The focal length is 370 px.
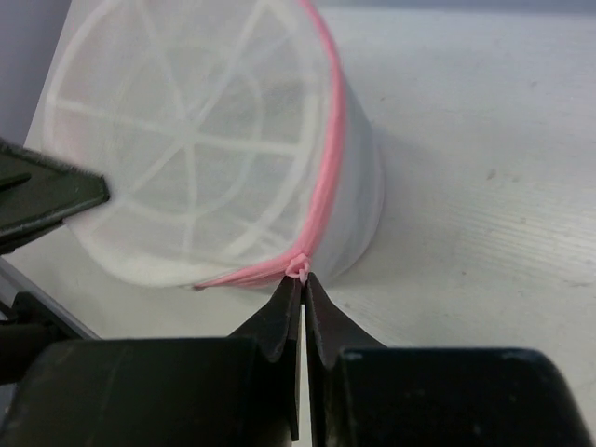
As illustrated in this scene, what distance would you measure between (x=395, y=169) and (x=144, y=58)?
7.02 inches

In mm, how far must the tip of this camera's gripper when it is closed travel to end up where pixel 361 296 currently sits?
132

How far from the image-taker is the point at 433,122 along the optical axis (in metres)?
0.265

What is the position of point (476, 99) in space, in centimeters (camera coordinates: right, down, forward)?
(11.9, -9.1, 25.3)

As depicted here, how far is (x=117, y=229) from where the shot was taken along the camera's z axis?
0.181 meters

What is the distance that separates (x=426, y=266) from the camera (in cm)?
25.2

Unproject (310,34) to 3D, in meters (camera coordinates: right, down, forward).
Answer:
(0.002, -0.079, 0.148)

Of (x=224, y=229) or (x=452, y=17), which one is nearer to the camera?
(x=224, y=229)

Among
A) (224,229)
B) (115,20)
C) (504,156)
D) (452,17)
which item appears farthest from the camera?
(452,17)

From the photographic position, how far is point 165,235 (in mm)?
172

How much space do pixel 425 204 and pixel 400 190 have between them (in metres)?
0.021

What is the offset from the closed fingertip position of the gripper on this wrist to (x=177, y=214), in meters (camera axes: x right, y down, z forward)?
(-0.058, -0.025, 0.021)

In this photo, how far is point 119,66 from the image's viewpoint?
18.4 centimetres

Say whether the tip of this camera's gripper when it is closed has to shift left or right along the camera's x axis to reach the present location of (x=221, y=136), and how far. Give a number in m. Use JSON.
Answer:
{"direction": "left", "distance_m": 0.037}

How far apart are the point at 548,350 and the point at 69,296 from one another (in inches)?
19.40

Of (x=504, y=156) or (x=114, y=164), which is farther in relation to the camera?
(x=504, y=156)

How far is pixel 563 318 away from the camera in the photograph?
21.1 centimetres

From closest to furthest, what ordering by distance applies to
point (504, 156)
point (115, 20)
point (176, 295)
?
point (115, 20), point (504, 156), point (176, 295)

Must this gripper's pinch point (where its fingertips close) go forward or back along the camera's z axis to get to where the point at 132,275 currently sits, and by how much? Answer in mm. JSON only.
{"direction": "forward", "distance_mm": 24}

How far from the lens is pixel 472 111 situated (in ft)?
0.830

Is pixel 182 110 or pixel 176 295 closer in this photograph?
pixel 182 110

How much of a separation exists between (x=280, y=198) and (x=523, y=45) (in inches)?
8.43

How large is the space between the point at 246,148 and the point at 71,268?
40.5 cm

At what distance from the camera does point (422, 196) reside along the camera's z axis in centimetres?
26.1

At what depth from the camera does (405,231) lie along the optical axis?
0.861ft

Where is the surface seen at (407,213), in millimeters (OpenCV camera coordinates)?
(73, -11, 264)

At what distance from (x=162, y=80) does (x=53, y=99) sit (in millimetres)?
64
